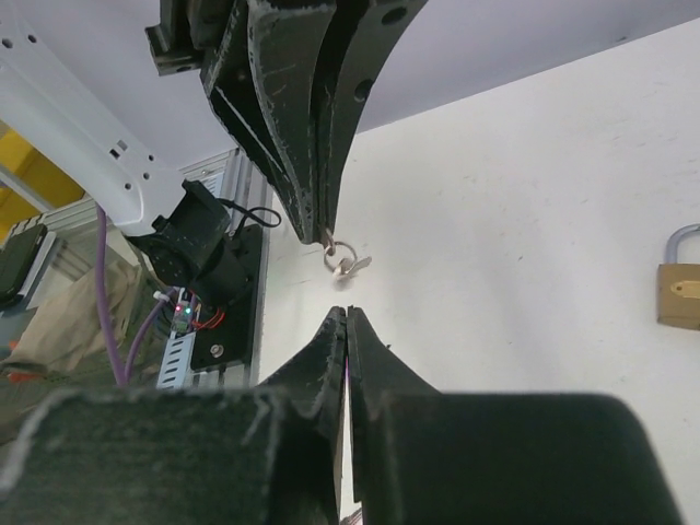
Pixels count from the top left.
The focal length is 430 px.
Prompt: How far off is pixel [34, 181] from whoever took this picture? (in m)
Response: Roughly 2.188 meters from the viewpoint.

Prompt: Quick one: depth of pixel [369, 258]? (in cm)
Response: Somewhere near 46.4 centimeters.

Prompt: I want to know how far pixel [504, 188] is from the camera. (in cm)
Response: Around 46.1 centimeters.

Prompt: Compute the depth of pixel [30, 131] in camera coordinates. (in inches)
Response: Approximately 12.2 inches.

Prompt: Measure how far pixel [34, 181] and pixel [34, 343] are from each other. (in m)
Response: Roughly 1.798 meters.

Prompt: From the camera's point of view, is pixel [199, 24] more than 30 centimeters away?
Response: No

